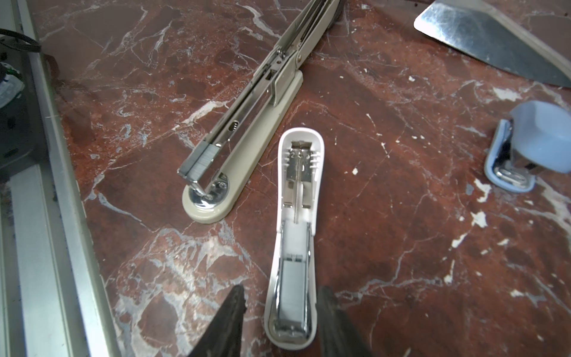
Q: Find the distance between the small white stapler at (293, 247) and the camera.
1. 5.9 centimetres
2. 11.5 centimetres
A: 2
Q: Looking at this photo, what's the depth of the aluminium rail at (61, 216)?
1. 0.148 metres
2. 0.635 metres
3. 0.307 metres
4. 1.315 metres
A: 1
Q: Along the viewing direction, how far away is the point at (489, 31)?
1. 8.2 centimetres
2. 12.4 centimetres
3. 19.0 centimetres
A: 3
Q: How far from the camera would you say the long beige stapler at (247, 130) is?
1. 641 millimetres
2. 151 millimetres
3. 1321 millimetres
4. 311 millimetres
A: 2
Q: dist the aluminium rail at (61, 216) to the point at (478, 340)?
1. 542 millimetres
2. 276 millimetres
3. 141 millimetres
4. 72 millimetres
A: 2
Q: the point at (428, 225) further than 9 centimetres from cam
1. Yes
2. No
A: 1
